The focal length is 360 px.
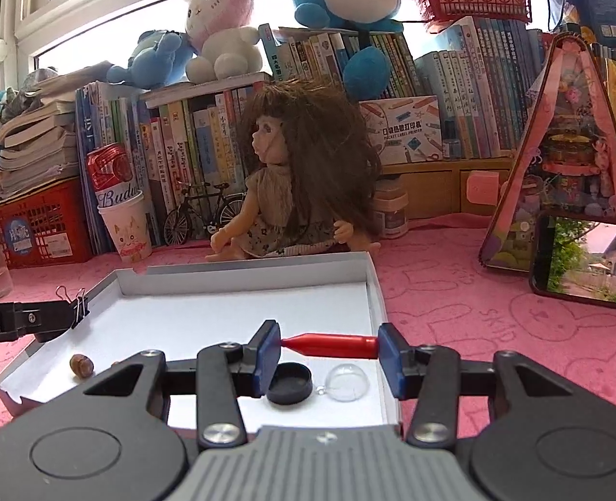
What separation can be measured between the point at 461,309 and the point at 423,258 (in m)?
0.118

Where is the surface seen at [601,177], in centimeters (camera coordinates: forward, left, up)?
(25.8, -28.2, 7.0)

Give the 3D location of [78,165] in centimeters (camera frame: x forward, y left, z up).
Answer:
(53.1, 40.7, 14.6)

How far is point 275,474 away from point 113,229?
533 mm

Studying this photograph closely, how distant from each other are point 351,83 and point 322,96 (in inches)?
4.82

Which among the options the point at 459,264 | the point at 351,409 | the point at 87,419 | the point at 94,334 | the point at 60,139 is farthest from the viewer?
the point at 60,139

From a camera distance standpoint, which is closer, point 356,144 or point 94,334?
point 94,334

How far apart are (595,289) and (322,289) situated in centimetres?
27.2

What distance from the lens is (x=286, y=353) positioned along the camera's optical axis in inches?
10.69

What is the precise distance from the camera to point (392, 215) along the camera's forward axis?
0.462m

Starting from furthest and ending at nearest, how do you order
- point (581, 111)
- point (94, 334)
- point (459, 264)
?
1. point (459, 264)
2. point (94, 334)
3. point (581, 111)

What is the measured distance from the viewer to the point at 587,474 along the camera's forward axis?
0.115 feet

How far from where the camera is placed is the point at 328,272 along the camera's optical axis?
0.366 meters

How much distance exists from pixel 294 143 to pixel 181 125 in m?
0.246

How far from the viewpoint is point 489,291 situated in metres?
0.315

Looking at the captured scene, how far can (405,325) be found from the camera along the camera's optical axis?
290mm

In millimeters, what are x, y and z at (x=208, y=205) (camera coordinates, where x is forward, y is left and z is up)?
(559, 160, 72)

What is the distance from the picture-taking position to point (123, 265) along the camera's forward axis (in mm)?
512

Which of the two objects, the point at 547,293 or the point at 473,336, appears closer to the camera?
the point at 473,336

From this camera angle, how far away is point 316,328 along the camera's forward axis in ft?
0.988

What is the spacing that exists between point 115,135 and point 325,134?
37.9 centimetres

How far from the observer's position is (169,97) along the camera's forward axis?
0.510 meters

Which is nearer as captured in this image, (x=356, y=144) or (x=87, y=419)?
(x=87, y=419)
